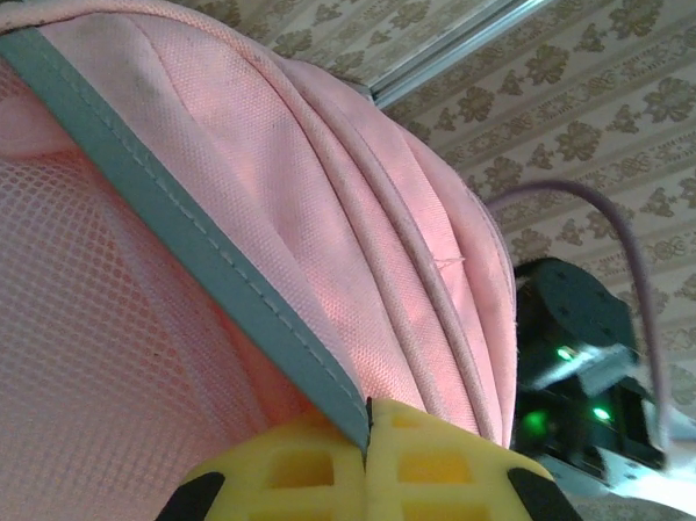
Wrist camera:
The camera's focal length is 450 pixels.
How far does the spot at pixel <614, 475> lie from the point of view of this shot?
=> approximately 0.275 m
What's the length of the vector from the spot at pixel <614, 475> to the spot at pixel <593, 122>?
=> approximately 0.619 m
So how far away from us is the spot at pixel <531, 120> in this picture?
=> approximately 0.776 m
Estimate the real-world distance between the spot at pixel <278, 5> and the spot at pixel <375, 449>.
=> approximately 0.636 m
